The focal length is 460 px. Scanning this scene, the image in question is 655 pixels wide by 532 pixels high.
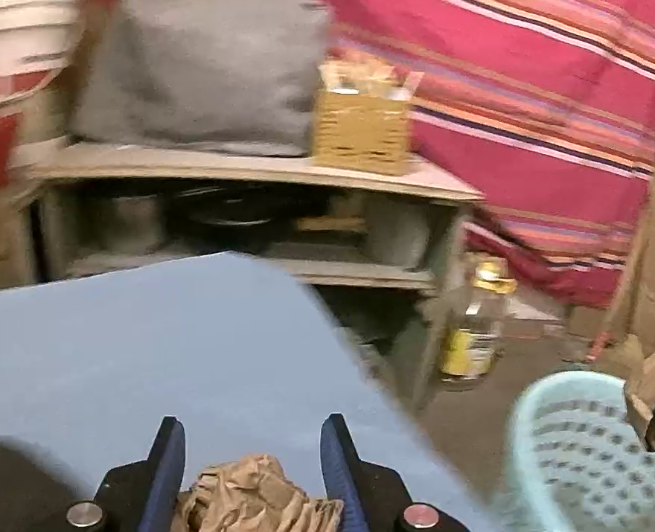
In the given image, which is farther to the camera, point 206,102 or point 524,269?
point 524,269

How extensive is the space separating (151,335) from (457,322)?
0.93 m

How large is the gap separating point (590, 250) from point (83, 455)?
5.163 ft

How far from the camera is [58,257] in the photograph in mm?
726

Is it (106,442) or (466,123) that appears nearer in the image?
(106,442)

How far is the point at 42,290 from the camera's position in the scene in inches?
15.93

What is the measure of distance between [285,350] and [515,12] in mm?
1162

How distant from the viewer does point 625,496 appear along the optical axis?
366 millimetres

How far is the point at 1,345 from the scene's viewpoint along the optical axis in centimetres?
31.9

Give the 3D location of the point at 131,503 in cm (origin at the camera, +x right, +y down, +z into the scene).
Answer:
(-3.5, 4.4, 7.1)

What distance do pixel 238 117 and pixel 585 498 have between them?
77.2cm

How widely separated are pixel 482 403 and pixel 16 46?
1390 mm

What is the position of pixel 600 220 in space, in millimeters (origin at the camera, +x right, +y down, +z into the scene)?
(922, -173, 1346)

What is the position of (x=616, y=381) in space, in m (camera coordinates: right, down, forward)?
(0.289, 0.101, 0.377)

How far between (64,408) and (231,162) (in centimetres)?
54.1

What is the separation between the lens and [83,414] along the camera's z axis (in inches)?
10.82

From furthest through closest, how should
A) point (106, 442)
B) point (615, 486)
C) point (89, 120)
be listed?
point (89, 120) → point (615, 486) → point (106, 442)

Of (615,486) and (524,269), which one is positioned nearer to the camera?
(615,486)

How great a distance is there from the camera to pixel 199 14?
706 mm

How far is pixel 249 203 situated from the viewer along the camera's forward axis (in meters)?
0.88

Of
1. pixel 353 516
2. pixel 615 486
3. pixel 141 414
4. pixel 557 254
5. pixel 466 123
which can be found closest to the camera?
pixel 353 516

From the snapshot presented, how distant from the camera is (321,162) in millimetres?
787

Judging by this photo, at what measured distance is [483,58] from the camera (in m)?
1.06
